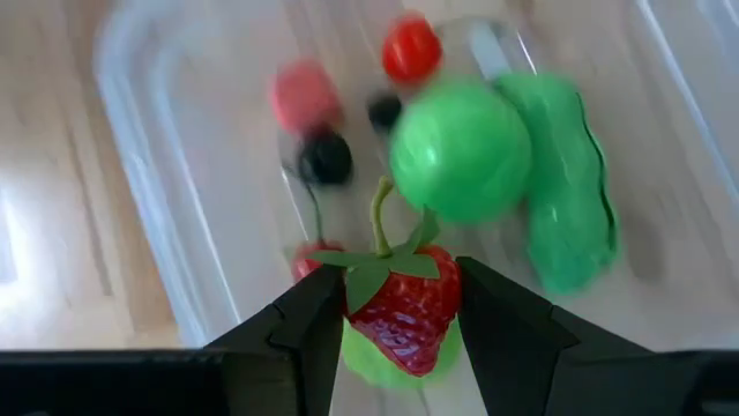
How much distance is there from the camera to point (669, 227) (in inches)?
6.05

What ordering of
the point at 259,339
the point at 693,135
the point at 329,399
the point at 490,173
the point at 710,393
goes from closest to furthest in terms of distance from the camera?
the point at 710,393
the point at 259,339
the point at 329,399
the point at 490,173
the point at 693,135

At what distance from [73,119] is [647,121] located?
10.30 inches

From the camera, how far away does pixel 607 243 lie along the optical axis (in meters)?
0.130

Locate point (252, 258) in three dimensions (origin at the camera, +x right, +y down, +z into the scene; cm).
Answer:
(-5.5, 2.2, 17.1)

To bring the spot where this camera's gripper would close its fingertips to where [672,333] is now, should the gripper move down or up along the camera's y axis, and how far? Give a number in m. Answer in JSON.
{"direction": "down", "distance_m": 0.031}

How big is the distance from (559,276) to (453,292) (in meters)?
0.064

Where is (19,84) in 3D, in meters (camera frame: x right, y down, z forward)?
(-0.173, -0.062, 0.182)

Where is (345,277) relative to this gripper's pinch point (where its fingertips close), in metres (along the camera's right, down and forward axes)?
(-0.017, -0.002, -0.015)

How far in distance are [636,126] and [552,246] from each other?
0.235 feet

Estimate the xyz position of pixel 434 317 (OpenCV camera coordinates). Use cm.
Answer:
(1.5, 2.6, 9.0)

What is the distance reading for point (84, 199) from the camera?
179 millimetres

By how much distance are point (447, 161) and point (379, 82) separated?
0.210 ft

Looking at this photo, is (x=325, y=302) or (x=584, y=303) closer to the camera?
(x=325, y=302)

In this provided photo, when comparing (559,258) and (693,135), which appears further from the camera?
(693,135)

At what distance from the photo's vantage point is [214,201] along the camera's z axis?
17.3 cm

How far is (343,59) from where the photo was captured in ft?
0.552

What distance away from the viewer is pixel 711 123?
153 millimetres

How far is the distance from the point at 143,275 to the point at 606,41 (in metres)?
0.234

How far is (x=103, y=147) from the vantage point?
0.584 ft

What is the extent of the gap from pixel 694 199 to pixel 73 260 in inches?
11.07

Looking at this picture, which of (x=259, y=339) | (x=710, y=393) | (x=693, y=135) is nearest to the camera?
(x=710, y=393)

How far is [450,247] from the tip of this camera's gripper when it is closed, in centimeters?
5.7

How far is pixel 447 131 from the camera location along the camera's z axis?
0.123 m

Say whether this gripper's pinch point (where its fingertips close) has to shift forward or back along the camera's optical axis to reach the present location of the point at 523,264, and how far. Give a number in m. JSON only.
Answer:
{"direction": "forward", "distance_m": 0.048}

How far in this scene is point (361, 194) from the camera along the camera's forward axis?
16.6 cm

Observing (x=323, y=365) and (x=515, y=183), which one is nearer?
(x=323, y=365)
